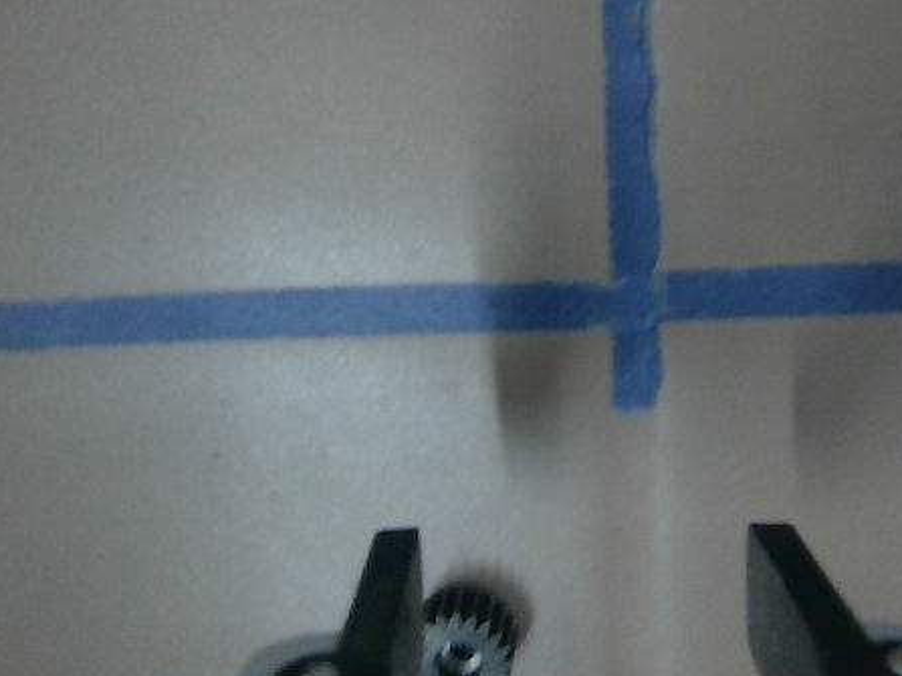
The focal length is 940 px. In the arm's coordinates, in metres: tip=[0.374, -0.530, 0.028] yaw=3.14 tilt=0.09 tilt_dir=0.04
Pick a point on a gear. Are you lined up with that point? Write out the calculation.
Gear: pixel (471, 628)
Spot straight below the gripper: (585, 507)
Error right in the picture ≈ -0.023 m
Error up in the picture ≈ -0.024 m
Picture right, in the arm's axes = (cos(yaw), sin(yaw)) = (cos(3.14), sin(3.14)) = (-1.000, 0.002)
Picture up, in the arm's axes = (-sin(yaw), cos(yaw)) = (-0.002, -1.000)
Move = error right * picture right + error up * picture up = -0.023 * (-1.000, 0.002) + (-0.024) * (-0.002, -1.000) = (0.023, 0.024) m
Goal = tip + move = (0.374, -0.530) + (0.023, 0.024) = (0.397, -0.506) m
Length of the move = sqrt(0.023^2 + 0.024^2) = 0.033 m
Lined up (within 0.02 m)? 0.033 >= 0.02, so no
